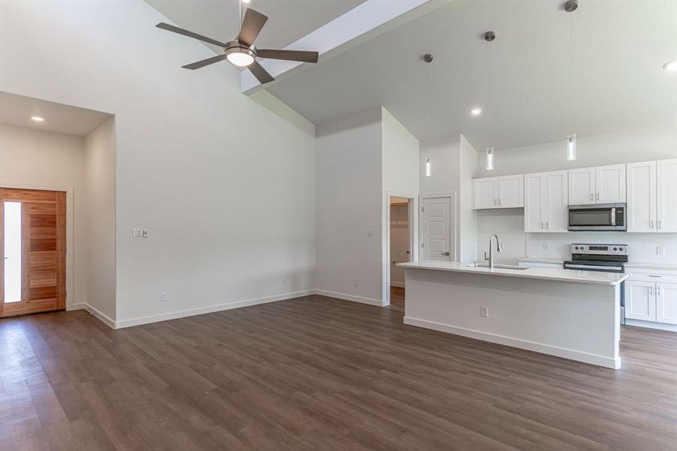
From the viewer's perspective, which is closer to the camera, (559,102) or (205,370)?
(205,370)

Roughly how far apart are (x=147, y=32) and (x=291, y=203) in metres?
3.53

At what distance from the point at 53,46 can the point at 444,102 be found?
5.43 metres

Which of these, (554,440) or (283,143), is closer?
(554,440)

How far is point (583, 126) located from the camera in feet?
18.1

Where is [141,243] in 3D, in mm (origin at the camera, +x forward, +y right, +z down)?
(5020, -2834, 266)

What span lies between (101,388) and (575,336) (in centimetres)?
458

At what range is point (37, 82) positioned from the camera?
425 cm

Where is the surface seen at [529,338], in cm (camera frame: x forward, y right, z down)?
(393, 216, 128)

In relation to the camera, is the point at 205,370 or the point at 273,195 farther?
the point at 273,195

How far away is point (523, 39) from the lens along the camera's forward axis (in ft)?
13.3

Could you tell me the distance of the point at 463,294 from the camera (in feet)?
14.6

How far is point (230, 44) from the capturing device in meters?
3.01

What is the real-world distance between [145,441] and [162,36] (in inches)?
210

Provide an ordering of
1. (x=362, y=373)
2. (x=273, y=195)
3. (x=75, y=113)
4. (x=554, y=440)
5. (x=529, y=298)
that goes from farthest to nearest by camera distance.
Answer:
(x=273, y=195)
(x=75, y=113)
(x=529, y=298)
(x=362, y=373)
(x=554, y=440)

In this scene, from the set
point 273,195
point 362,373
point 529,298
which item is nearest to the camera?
point 362,373

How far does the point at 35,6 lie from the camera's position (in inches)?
164

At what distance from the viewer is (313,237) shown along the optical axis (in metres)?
7.29

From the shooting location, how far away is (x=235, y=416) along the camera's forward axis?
2572 millimetres

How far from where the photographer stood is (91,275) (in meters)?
5.84

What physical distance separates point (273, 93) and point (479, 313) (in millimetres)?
5054

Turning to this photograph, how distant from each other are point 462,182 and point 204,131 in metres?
4.65

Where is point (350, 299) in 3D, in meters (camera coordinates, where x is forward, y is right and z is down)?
(6.60, 0.24, 1.40)
